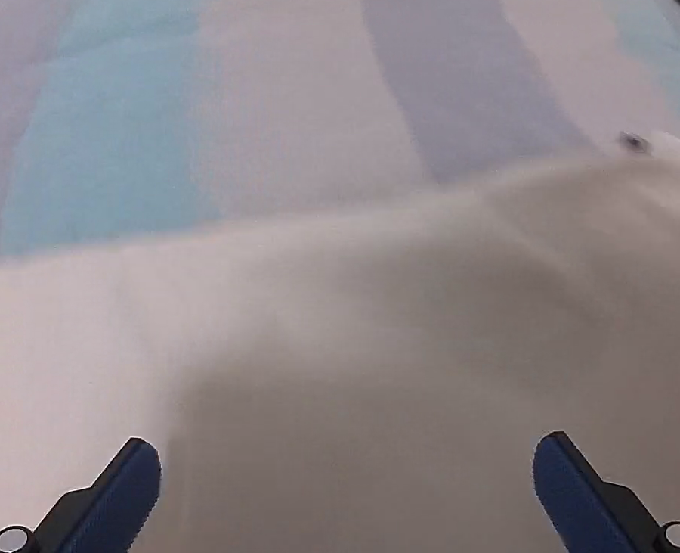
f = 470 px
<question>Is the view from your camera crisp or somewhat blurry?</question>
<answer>Somewhat blurry</answer>
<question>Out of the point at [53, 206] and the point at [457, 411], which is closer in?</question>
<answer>the point at [457, 411]</answer>
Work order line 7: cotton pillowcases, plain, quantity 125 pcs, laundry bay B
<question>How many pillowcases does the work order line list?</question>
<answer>125 pcs</answer>
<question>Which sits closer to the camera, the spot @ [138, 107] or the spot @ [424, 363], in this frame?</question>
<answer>the spot @ [424, 363]</answer>
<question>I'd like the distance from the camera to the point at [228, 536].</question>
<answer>0.155 meters</answer>
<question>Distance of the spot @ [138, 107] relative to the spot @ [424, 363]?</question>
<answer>0.266 meters</answer>
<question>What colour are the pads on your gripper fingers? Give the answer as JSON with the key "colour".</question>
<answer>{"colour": "blue"}</answer>
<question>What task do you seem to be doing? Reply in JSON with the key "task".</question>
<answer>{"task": "probably handling or arranging cloth"}</answer>
